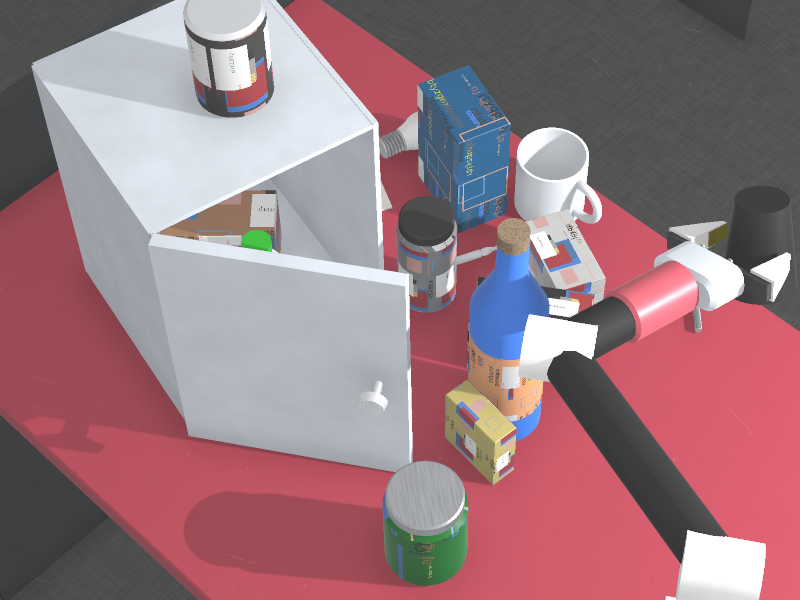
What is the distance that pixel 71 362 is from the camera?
1.889 m

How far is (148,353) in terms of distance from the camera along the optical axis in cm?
185.2

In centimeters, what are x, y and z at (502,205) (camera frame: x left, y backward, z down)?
(-11.4, -198.1, -10.5)

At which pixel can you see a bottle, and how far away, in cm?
(505, 329), 166.6 cm

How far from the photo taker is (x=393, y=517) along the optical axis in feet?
5.407

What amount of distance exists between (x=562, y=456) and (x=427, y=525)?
8.94 inches

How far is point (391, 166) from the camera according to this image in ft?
6.701

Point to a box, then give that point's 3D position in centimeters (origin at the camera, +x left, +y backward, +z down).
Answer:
(480, 432), at (-7.9, -174.0, 13.0)

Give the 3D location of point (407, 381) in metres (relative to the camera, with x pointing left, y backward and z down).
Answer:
(-0.007, -1.660, 0.076)

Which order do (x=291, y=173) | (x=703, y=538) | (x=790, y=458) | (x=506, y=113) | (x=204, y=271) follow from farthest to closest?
(x=506, y=113) > (x=291, y=173) > (x=790, y=458) > (x=204, y=271) > (x=703, y=538)

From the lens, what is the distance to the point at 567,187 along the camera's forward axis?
193.1cm

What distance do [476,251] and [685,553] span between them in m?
0.687

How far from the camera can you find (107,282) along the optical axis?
187.4 centimetres

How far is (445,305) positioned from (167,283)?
398mm

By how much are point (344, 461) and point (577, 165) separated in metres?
0.445

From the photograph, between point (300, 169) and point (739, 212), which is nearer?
point (739, 212)

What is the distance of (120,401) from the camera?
1859 millimetres

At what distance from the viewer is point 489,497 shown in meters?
1.783

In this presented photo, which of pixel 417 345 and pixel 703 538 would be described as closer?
pixel 703 538
